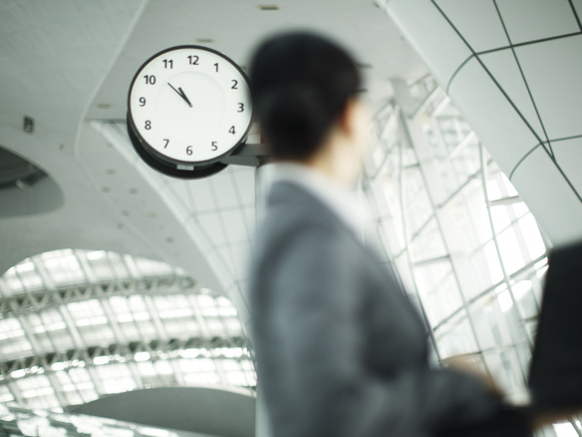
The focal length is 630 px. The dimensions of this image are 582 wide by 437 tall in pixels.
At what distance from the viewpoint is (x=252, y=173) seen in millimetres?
16717

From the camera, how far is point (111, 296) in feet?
130

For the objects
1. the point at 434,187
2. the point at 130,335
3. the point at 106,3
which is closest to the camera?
the point at 106,3

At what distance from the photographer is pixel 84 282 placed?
38.3m

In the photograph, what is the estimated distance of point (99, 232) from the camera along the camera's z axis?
88.5 feet

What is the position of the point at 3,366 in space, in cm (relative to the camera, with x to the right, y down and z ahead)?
(-1994, 1027, 4334)

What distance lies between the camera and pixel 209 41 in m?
12.5

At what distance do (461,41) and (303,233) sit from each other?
18.3 ft

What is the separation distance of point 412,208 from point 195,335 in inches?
1139

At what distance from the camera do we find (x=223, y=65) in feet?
21.7

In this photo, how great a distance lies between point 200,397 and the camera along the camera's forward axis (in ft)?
98.1

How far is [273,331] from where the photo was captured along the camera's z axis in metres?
1.21

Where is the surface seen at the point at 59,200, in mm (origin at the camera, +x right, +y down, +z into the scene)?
(-8812, -701, 23767)

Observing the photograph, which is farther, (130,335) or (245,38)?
(130,335)

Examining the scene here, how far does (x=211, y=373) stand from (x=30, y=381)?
43.0 ft

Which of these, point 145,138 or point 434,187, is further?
point 434,187

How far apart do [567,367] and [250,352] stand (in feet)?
89.8

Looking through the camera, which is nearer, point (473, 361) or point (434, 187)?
point (473, 361)

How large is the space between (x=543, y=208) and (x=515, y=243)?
8.91 meters

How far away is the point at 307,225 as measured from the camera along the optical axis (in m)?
1.24

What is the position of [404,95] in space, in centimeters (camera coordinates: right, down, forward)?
(270, -294, 1495)

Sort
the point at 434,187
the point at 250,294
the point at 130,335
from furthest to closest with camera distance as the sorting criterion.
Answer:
the point at 130,335 → the point at 434,187 → the point at 250,294

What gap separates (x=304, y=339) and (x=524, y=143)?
5345 mm
